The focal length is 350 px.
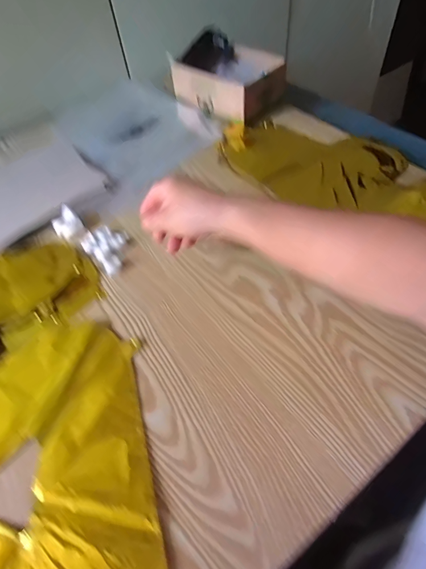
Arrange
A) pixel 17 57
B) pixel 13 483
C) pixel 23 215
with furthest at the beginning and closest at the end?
pixel 17 57, pixel 23 215, pixel 13 483

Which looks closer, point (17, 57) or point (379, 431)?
point (379, 431)

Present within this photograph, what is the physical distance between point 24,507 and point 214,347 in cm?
21.9

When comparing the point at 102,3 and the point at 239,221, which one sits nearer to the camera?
the point at 239,221

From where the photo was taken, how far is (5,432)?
1.119 ft

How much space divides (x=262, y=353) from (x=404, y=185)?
0.366m

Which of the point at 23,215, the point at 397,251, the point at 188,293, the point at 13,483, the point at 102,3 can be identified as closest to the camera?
the point at 397,251

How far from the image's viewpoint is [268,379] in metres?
0.353

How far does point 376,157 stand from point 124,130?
1.456ft

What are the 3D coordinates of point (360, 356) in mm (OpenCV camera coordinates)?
(149, 73, 357)

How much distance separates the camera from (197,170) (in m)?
0.576

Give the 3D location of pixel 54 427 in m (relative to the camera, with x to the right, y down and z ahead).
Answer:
(-0.154, 0.138, 0.342)

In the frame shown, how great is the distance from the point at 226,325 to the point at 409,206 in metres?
0.319

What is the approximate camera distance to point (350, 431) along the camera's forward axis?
0.316 metres

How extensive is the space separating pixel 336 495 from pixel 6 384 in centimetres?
33.7

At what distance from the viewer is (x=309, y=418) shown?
32.7cm

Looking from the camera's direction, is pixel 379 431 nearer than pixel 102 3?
Yes

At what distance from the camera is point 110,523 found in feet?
0.940

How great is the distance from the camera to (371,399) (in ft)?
1.085

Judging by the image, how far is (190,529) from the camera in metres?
0.282

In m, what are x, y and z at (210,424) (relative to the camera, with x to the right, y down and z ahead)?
(-0.002, 0.131, 0.330)

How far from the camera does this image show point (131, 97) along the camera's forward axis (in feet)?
2.320

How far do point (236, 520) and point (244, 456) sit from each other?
4.7 cm
